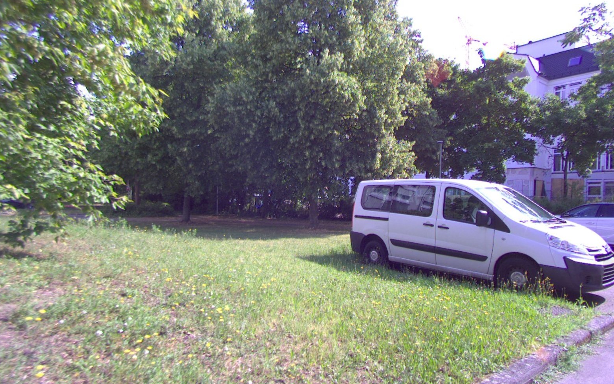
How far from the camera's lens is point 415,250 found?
291 inches

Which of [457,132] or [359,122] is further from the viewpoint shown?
[457,132]

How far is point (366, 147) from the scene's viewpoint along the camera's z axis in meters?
17.6

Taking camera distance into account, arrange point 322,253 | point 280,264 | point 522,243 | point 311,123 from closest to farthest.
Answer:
point 522,243 → point 280,264 → point 322,253 → point 311,123

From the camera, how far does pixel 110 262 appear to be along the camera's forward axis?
5.09 meters

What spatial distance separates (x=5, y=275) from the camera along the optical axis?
12.2 feet

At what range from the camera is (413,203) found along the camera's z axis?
804 centimetres

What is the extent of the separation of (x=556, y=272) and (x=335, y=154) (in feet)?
34.2

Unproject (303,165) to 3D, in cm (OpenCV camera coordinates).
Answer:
(-14, -95, 1443)

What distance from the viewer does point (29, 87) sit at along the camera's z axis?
17.9 ft

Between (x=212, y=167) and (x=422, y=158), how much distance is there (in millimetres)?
13918

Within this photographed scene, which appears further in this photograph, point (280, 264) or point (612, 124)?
point (612, 124)

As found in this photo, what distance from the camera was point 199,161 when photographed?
60.3ft

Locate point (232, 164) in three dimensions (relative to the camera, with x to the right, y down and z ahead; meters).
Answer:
(-3.25, -1.15, 17.13)

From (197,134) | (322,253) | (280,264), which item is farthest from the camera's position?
(197,134)

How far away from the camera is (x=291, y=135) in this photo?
49.0 feet

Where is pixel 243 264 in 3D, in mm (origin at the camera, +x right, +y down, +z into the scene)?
(-1049, 1160, 6422)

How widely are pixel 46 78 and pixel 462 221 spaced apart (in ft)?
22.4

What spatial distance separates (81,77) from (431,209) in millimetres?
5888

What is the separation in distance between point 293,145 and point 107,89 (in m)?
12.1

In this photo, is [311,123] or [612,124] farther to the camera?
[612,124]

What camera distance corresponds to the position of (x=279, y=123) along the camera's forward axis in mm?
14998

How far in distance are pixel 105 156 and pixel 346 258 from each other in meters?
16.6
